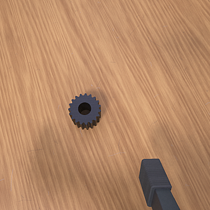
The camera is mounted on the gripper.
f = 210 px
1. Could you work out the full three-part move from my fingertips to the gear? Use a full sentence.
My fingers reach the gear once I move 0.4 in to the right, 0.2 in up and 2.5 in forward.
